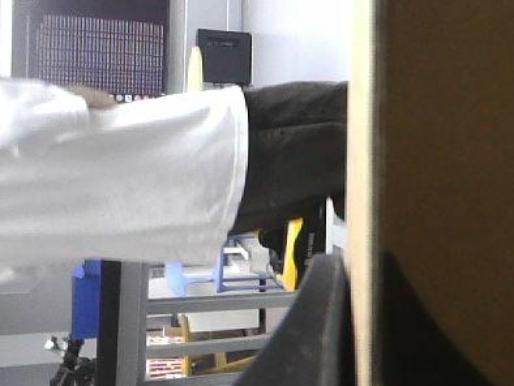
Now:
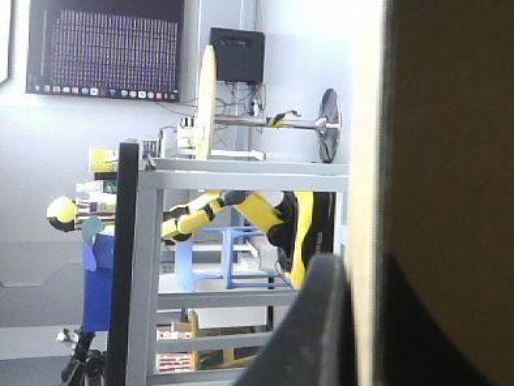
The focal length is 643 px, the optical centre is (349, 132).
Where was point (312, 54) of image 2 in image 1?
[300, 54]
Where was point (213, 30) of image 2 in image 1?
[199, 32]
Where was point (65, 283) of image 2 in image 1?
[54, 291]
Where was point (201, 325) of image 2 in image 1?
[192, 329]
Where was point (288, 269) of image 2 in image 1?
[280, 271]
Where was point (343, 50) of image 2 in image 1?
[331, 49]
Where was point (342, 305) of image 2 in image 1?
on the gripper
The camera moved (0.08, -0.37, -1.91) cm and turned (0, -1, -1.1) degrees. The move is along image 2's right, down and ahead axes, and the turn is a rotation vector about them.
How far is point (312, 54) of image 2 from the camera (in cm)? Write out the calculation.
Same point in image 1: (300, 54)
Lens distortion: small
Corrected for the turn = (300, 54) rotated by (0, 1, 1.1) degrees = (313, 53)
Parallax in x = 313 - 312 = 1 px, too small to triangulate
Estimated depth ~ 403.4 cm
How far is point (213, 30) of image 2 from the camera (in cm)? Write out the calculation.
Same point in image 1: (199, 32)
Lens distortion: small
Corrected for the turn = (199, 32) rotated by (0, 1, 1.1) degrees = (213, 30)
Parallax in x = 213 - 213 = 0 px, too small to triangulate
Estimated depth ~ 500.3 cm
